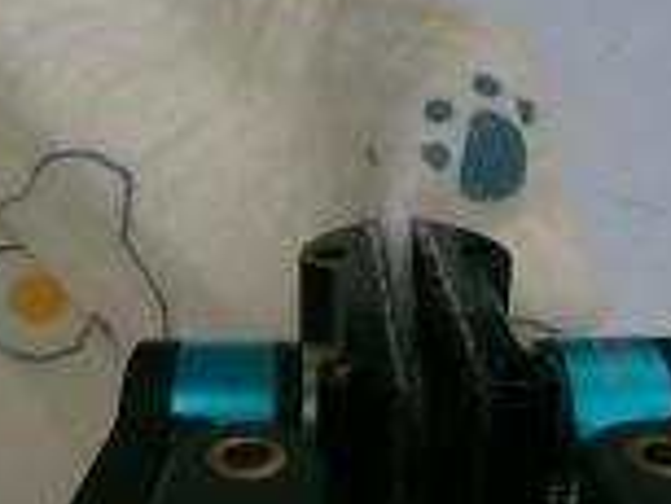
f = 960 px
Checking: how far is the point at (366,431) from the point at (98,387)? Round it. Reply in plain English. A string stretched from the point at (366,431) to the point at (98,387) would measure 9 cm.
Checking: how far is the point at (668,177) from the point at (32,50)? Round it. Reply in plain English. A string stretched from the point at (668,177) to the point at (32,50) would measure 13 cm.
Checking: how far is the point at (243,344) from the point at (563,370)? Round it. Reply in plain English. A string stretched from the point at (243,344) to the point at (563,370) would measure 3 cm.
Compare the depth of the point at (32,50) and the point at (366,431); which is closer to the camera? Reply in plain English. Of the point at (32,50) and the point at (366,431), nearest the camera position is the point at (366,431).
the depth at the point at (243,344)? Round it. Reply in plain English. Along the camera's viewing axis, the point at (243,344) is 8 cm out.
What's the depth to the point at (668,177)? Round it. Reply in plain English. The point at (668,177) lies at roughly 21 cm from the camera.
The point at (313,63) and the point at (563,370): which is further from the camera? Reply in plain English. Of the point at (313,63) and the point at (563,370), the more distant from the viewpoint is the point at (313,63).
